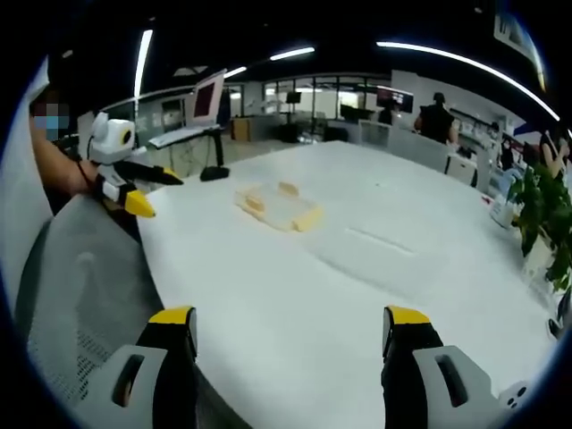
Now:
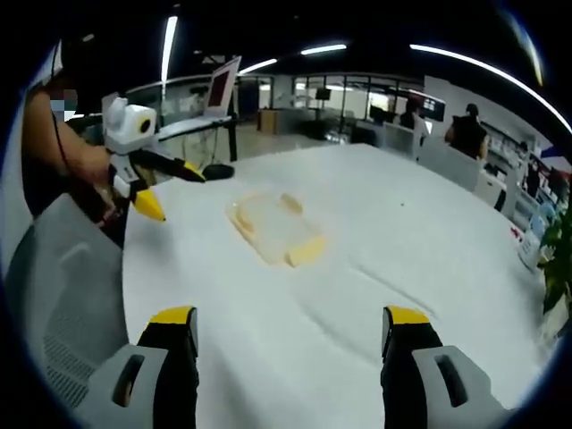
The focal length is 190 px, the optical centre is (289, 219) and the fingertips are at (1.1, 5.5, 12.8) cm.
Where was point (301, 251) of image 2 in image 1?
[304, 220]
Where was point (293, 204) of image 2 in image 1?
[290, 189]
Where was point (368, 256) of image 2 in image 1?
[360, 221]
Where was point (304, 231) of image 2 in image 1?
[303, 207]
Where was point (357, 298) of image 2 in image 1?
[359, 249]
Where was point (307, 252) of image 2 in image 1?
[309, 220]
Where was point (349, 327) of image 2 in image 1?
[358, 268]
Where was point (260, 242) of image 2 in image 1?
[269, 217]
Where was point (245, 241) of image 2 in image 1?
[255, 219]
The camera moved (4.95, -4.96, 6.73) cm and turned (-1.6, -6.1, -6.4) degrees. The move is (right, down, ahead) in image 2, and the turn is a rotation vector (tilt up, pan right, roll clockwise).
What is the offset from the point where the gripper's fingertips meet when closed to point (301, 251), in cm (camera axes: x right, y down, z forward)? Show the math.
In image 1: (304, 220)
Lens distortion: small
With the camera's turn undone = (304, 220) rotated by (1.6, 6.1, 6.4) degrees = (325, 218)
Shift in y = 218 − 251 = -33 px
Pixels from centre = 218 − 219 = -1 px
Depth = (focal length × move down − pixels from centre × move ahead) / shift = (190 × (-4.96) − (-1) × 6.73) / (-33) = (-942.4 − (-6.73)) / (-33) = -935.67 / (-33) = 28.4 cm
Right of the camera = (x − centre x) × depth / focal length = (301 − 289) × 28.4 / 190 = 1.8 cm
Down from the camera = (y − centre y) × depth / focal length = (251 − 219) × 28.4 / 190 = 4.8 cm
Offset = (right, down, depth) − fingertips = (1.8, 4.8, 28.4) − (1.1, 5.5, 12.8) = (0.7, -0.7, 15.6) cm
Would the fingertips close on that exact spot? no
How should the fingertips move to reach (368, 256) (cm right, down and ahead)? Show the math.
In image 1: (360, 221)
Lens distortion: too large to triangulate
Depth ≈ 27.8 cm
Right of the camera ≈ 12.5 cm
Down from the camera ≈ 5.9 cm
Offset = (right, down, depth) − fingertips = (12.5, 5.9, 27.8) − (1.1, 5.5, 12.8) = (11.4, 0.4, 15.0) cm
Would the fingertips close on that exact spot? no
